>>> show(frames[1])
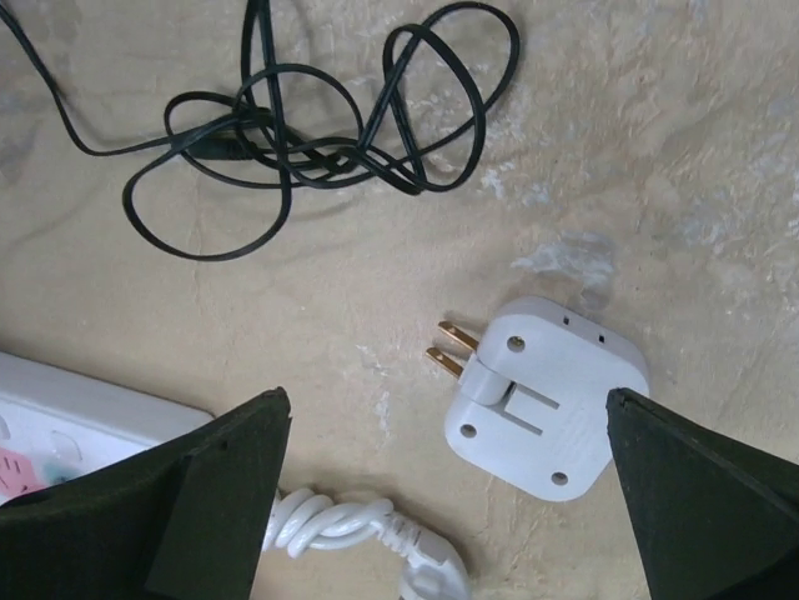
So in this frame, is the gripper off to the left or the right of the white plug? left
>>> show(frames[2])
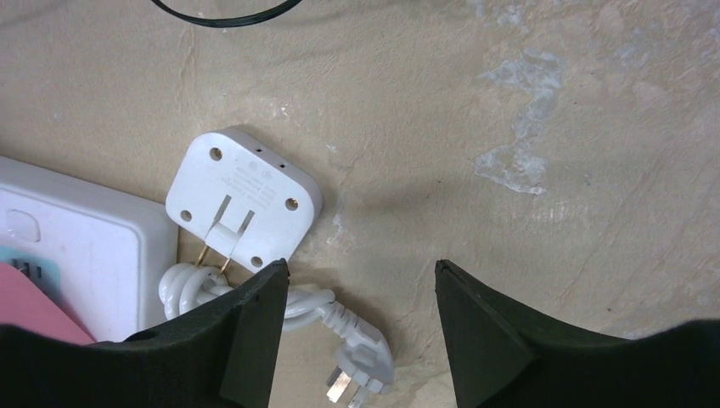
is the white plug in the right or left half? left
